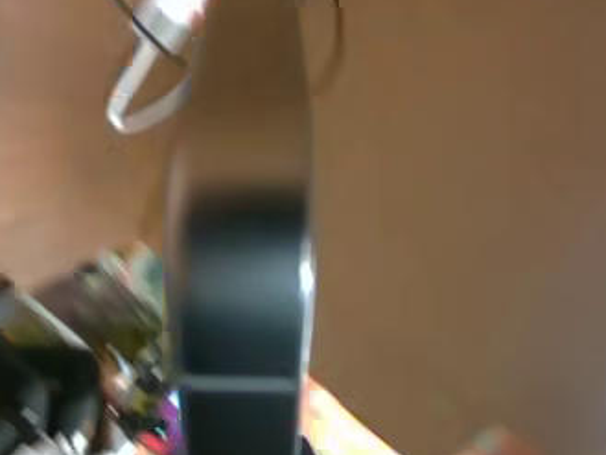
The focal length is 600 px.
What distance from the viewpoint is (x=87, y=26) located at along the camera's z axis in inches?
17.90

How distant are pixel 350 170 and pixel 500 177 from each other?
0.694 ft

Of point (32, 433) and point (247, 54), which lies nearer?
point (247, 54)

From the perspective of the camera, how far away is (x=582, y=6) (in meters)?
0.802

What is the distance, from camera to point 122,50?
0.528m

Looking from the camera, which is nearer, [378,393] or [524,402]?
[524,402]

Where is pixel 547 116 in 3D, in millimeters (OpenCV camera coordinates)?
(325, -147, 834)

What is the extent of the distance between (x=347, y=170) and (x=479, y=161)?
0.622 feet

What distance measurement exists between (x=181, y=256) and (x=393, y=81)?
2.857 ft

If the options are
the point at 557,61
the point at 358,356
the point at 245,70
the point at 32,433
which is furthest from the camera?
the point at 358,356

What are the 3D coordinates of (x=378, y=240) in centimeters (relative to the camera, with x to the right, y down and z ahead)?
(11.3, 2.1, 93.2)

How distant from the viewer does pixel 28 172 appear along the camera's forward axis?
0.531 m

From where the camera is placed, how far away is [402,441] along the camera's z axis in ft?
3.256

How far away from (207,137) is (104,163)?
0.656 metres

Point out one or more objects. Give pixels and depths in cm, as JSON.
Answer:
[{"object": "phone", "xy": [242, 269], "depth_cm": 4.6}]

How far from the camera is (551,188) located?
0.849 metres

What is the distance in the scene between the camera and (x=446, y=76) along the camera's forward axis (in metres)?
0.860

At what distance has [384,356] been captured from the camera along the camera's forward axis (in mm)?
968
